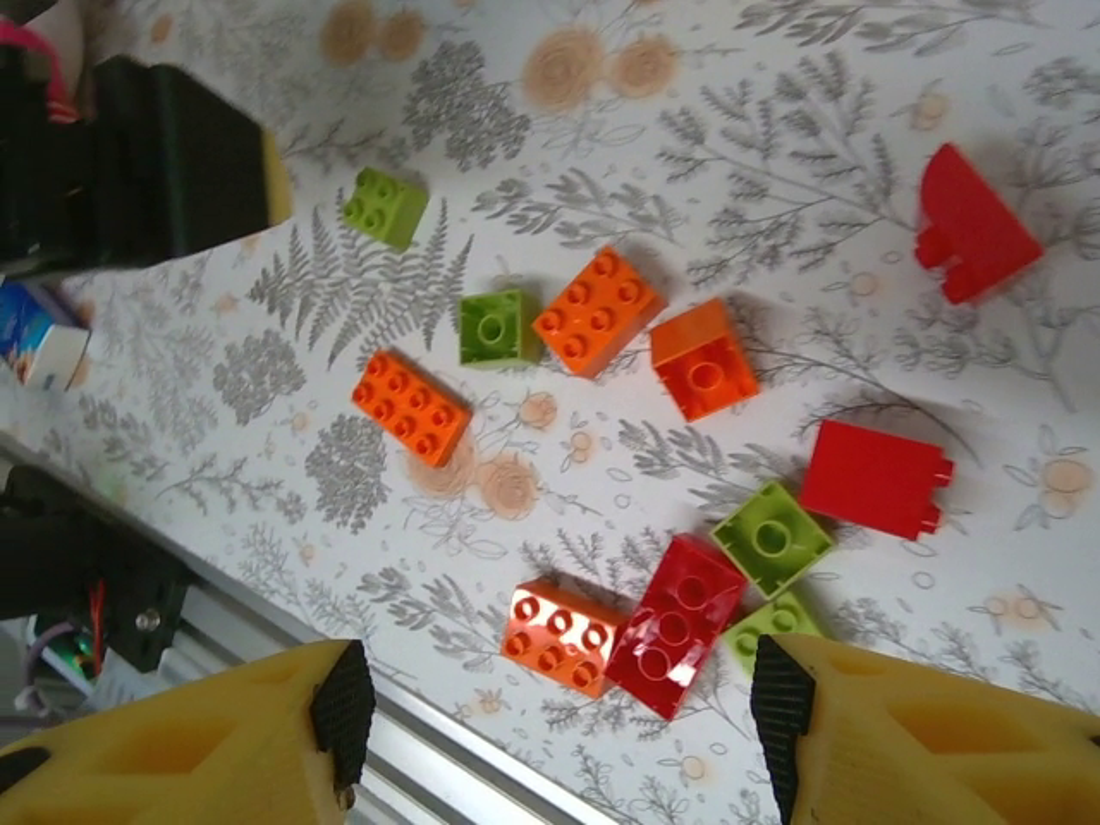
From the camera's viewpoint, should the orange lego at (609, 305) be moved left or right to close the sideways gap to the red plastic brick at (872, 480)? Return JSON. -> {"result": "right"}
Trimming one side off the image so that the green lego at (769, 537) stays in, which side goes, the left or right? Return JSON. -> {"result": "left"}
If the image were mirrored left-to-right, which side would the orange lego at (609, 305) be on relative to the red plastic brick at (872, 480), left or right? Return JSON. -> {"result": "right"}
